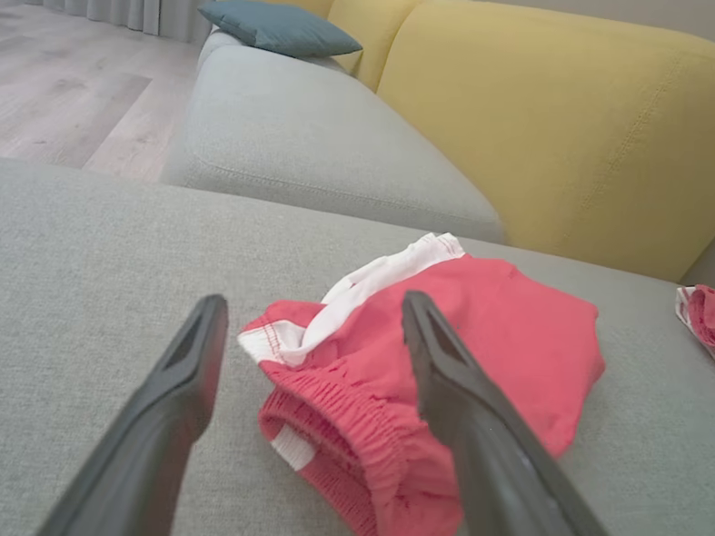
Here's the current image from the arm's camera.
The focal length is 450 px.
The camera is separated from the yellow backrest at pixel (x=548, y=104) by 31.6 in.
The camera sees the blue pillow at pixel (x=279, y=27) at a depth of 61.7 in.
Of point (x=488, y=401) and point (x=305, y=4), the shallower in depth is point (x=488, y=401).
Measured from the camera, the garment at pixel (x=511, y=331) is 13.1 in away.
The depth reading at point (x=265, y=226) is 15.8 in.
